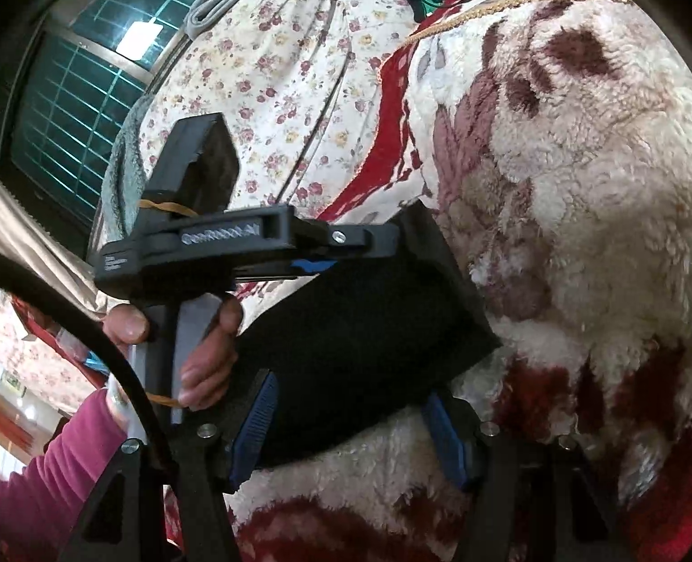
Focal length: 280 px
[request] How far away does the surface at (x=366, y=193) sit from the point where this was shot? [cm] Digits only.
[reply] 35.6
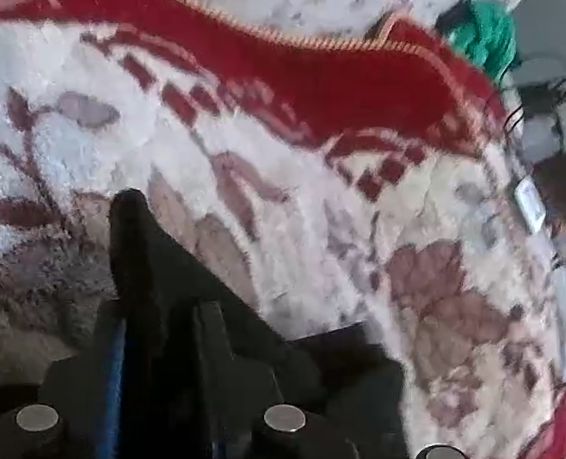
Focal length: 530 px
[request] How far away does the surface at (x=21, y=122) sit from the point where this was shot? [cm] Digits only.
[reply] 17.5
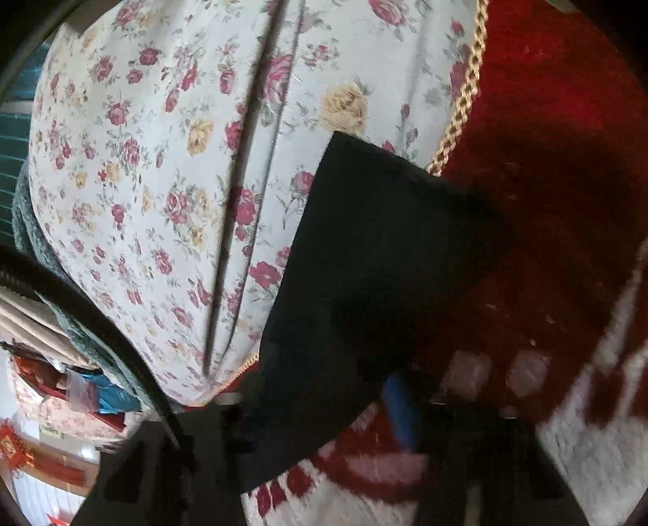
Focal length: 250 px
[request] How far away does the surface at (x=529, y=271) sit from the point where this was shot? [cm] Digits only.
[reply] 7.3
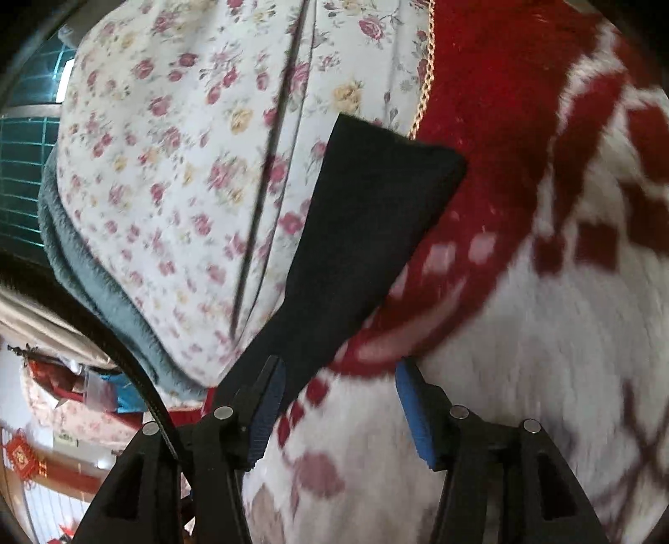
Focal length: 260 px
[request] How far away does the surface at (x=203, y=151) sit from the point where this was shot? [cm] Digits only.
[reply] 20.5
